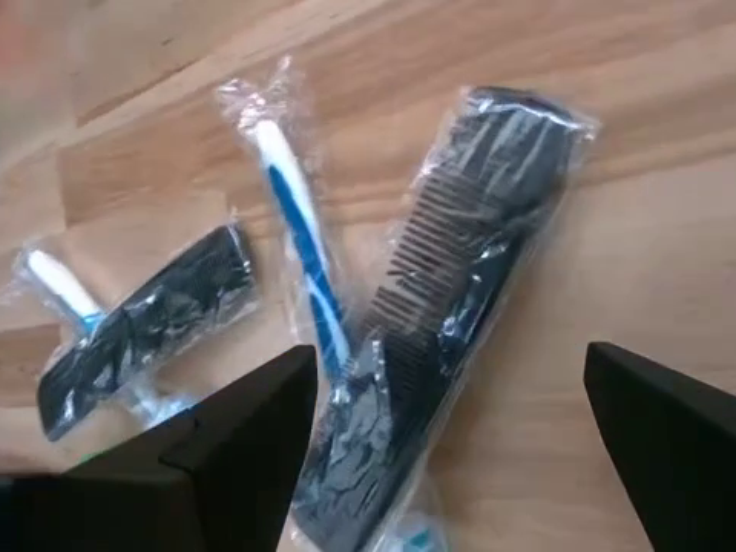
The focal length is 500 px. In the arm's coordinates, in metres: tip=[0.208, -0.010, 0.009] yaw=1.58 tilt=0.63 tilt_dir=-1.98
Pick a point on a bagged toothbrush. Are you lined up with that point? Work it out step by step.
Bagged toothbrush: pixel (299, 230)
Where the gripper would land if lowered vertically: (507, 336)
Offset right in the image ≈ -0.068 m
Offset up in the image ≈ 0.028 m
Image right, in the arm's axes = (cos(yaw), sin(yaw)) = (cos(1.58), sin(1.58)) = (-0.009, 1.000)
Image up, in the arm's axes = (-sin(yaw), cos(yaw)) = (-1.000, -0.009)
Move = offset right × image right + offset up × image up = -0.068 × (-0.009, 1.000) + 0.028 × (-1.000, -0.009) = (-0.027, -0.068) m
Target = tip + move = (0.208, -0.010) + (-0.027, -0.068) = (0.181, -0.078) m
Distance to move = √((-0.027)² + (-0.068)²) = 0.073 m
Lined up (within 0.02 m)? 0.073 ≥ 0.02, so no
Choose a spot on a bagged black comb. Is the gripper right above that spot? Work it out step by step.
Bagged black comb: pixel (442, 345)
Where the gripper would land if lowered vertically: (507, 336)
Offset right in the image ≈ -0.013 m
Offset up in the image ≈ -0.002 m
Image right, in the arm's axes = (cos(yaw), sin(yaw)) = (cos(1.58), sin(1.58)) = (-0.009, 1.000)
Image up, in the arm's axes = (-sin(yaw), cos(yaw)) = (-1.000, -0.009)
Move = offset right × image right + offset up × image up = -0.013 × (-0.009, 1.000) + (-0.002) × (-1.000, -0.009) = (0.002, -0.013) m
Target = tip + move = (0.208, -0.010) + (0.002, -0.013) = (0.210, -0.023) m
Distance to move = √(0.002² + (-0.013)²) = 0.013 m
Lined up (within 0.02 m)? 0.013 < 0.02, so yes
